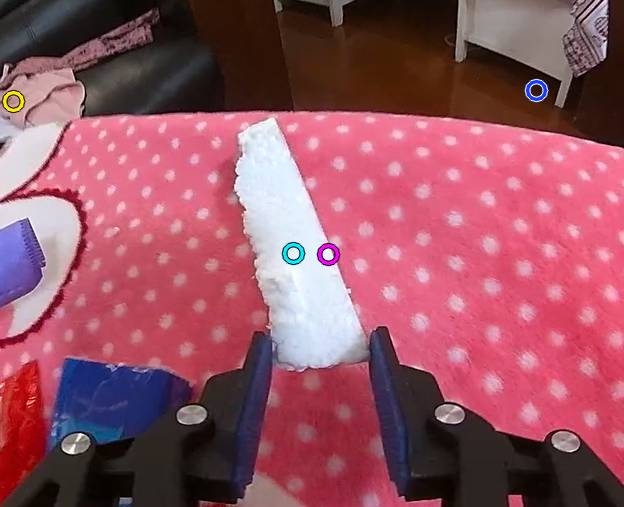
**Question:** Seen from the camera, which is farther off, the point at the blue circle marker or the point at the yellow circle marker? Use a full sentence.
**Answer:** Ranking the point at the blue circle marker and the point at the yellow circle marker by depth, the farther comes out as the point at the blue circle marker.

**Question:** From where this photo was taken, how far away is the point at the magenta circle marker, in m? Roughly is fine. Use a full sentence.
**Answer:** The point at the magenta circle marker is at a depth of 0.14 metres.

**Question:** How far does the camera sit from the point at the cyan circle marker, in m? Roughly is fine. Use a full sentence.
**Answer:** In this image, the depth of the point at the cyan circle marker is roughly 0.14 metres.

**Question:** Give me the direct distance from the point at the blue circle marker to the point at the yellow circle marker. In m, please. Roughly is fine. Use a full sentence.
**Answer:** The vector from the point at the blue circle marker to the point at the yellow circle marker has a length of 1.36 metres.

